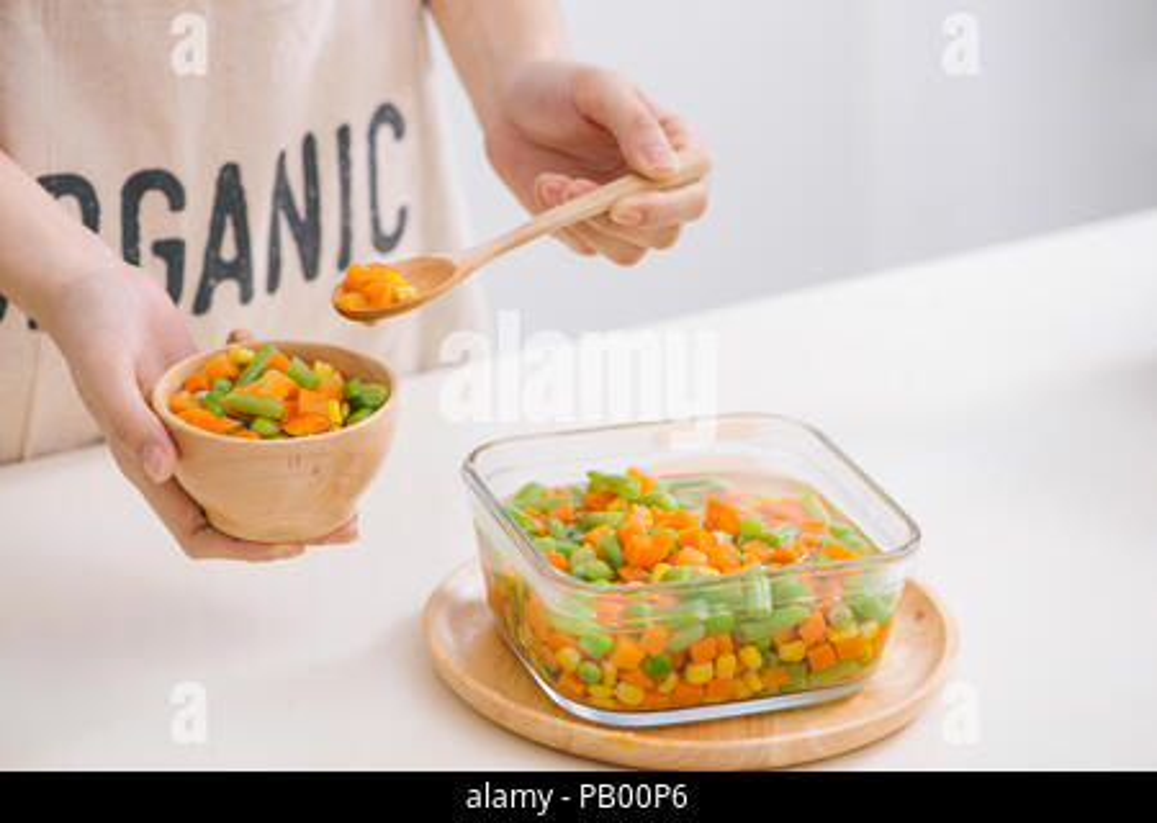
The 3D distance between the wooden bowl at (281,466) and the wooden spoon at (530,230) comes to 21.1cm.
Seen from the camera, the round wooden board at (687,741) lies at a depth of 93.6cm.
Depth-wise, the wooden spoon at (530,230) exceeds the glass baking dish at (690,608) by 17.4cm.
Relative to the camera, pixel (235,117) sits at a depth of 125.9cm.
The Euclidean distance from the round wooden board at (687,741) to pixel (384,19) measures 56.7cm.
From the lens, the wooden bowl at (281,466) is about 95.8cm away.
Judging by eye, pixel (975,361) is 137.0cm from the camera.
